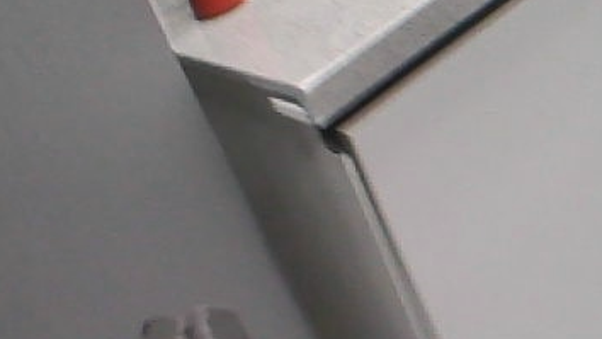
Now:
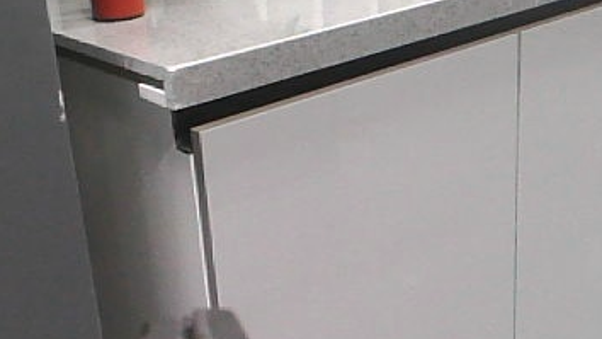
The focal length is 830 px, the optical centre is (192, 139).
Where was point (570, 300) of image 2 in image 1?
out of view
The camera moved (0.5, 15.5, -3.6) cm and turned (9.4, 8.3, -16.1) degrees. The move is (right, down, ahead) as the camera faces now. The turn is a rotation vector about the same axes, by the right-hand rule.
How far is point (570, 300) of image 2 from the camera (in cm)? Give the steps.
Same point in image 1: out of view, so can't triangulate
Estimated depth ≈ 128.9 cm
